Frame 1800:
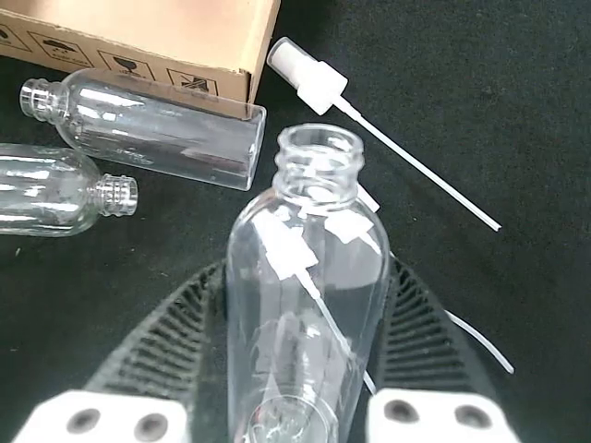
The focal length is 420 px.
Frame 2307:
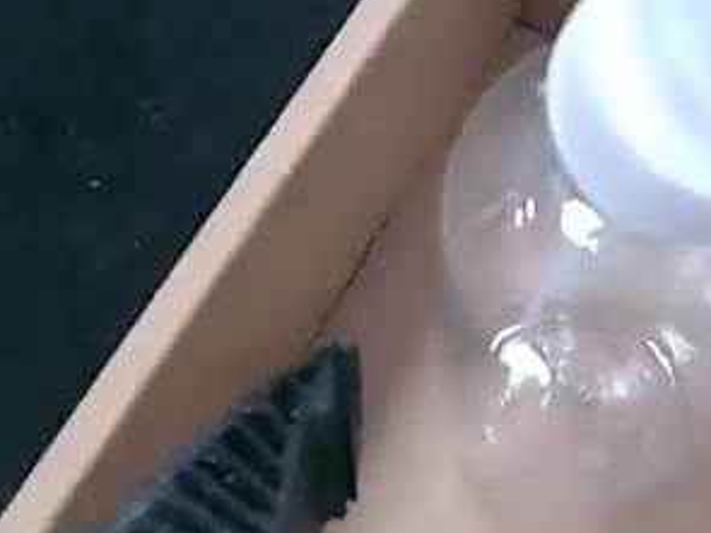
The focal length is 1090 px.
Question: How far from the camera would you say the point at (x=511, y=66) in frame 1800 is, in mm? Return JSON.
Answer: {"answer_mm": 247}

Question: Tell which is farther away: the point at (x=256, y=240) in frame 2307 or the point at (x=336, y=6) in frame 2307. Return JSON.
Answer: {"answer": "point at (x=336, y=6) in frame 2307"}

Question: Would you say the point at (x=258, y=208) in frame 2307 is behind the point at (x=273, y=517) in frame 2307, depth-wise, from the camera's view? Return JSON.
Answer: {"answer": true}

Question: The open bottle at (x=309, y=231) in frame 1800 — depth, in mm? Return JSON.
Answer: {"answer_mm": 107}

